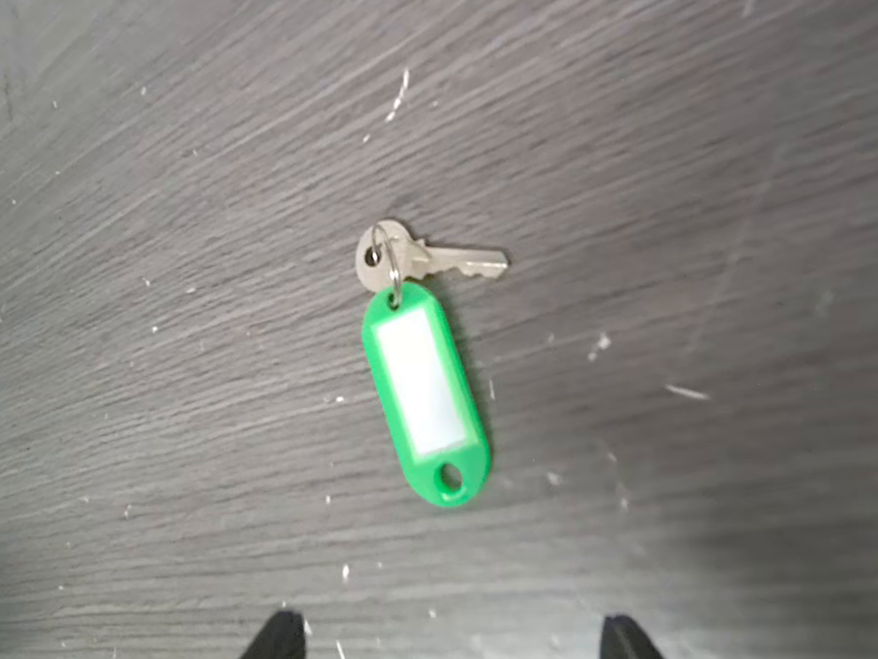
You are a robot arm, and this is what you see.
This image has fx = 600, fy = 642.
**With scissors working down from the picture's top, which of the small silver key at <421, 259> or the green key tag at <427, 403> do they reach first?**
the small silver key

**Suppose the image is a map with north at the top. Is the small silver key at <421, 259> north of the green key tag at <427, 403>?**
yes

